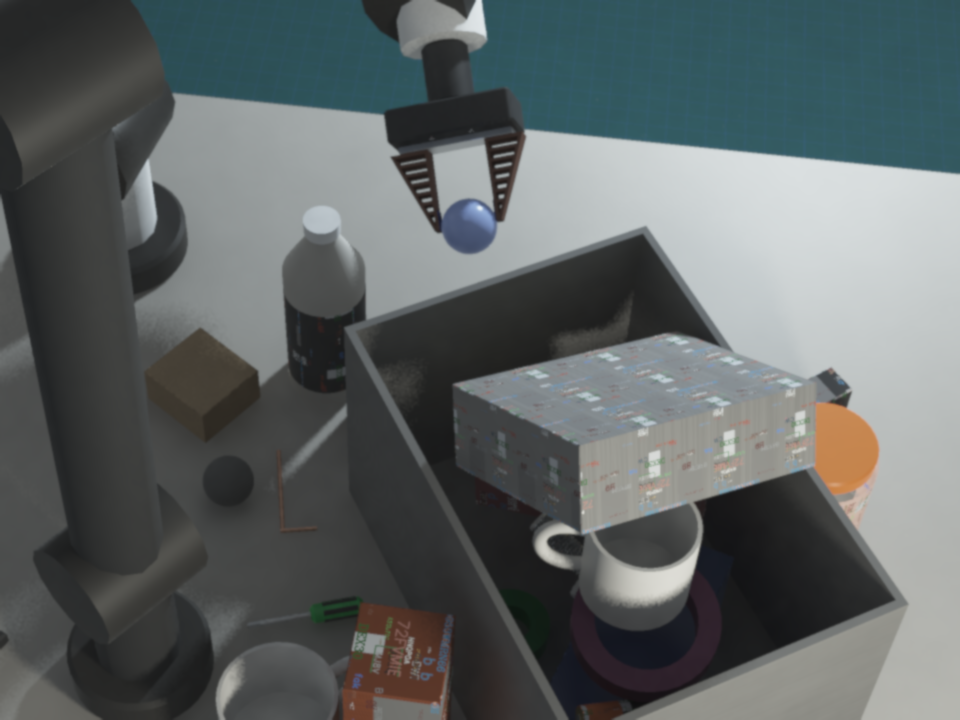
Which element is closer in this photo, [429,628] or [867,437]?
[429,628]

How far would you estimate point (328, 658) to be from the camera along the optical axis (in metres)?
1.518

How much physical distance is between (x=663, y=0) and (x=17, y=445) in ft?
6.488

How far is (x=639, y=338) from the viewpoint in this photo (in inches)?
62.70

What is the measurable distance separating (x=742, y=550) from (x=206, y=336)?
49.8 centimetres

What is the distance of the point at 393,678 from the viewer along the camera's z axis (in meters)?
1.308

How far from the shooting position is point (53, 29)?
3.117ft

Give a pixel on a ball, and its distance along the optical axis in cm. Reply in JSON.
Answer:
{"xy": [228, 481], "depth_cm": 157.2}

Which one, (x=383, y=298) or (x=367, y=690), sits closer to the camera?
(x=367, y=690)

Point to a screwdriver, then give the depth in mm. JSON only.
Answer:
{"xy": [320, 612], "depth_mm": 1527}

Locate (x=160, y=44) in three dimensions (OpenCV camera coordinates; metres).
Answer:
(-0.539, -0.532, 3.223)

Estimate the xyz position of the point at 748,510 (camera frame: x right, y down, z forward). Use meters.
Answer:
(0.211, 0.118, 1.499)

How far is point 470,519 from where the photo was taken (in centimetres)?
160.1

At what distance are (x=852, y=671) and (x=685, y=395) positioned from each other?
0.766ft

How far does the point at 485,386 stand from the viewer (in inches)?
53.93

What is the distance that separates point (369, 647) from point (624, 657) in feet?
0.717

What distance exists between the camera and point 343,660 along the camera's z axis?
4.728ft

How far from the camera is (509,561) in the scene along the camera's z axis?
1577 millimetres

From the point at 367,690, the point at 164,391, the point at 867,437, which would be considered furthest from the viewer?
the point at 164,391
